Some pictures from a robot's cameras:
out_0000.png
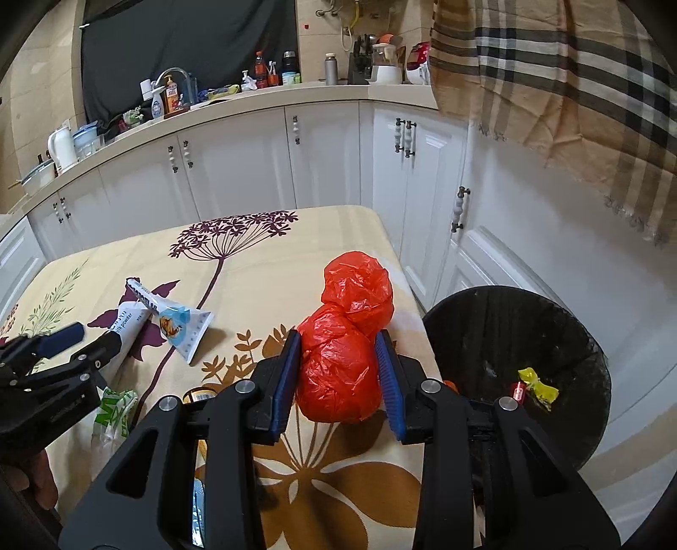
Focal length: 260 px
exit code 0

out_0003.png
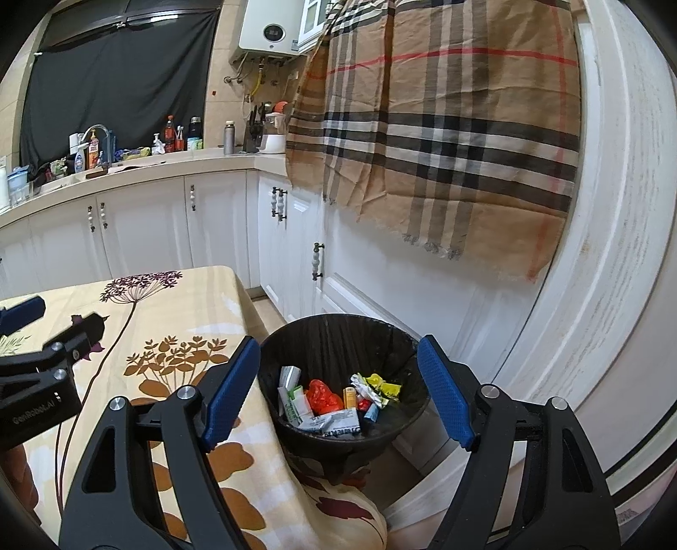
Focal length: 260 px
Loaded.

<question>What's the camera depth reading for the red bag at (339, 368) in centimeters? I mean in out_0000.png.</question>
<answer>Approximately 10.1 cm.</answer>
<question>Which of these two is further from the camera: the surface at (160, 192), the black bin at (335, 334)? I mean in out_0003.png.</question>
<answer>The more distant is the surface at (160, 192).</answer>
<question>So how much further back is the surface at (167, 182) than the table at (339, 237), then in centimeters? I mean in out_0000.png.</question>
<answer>Around 58.5 cm deeper.</answer>
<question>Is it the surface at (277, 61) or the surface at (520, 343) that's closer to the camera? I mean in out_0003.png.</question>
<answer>It's the surface at (520, 343).</answer>
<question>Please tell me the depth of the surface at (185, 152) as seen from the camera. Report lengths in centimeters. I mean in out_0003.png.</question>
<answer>It's about 130.9 cm away.</answer>
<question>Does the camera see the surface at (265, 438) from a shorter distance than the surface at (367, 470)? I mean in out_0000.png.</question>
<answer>yes</answer>
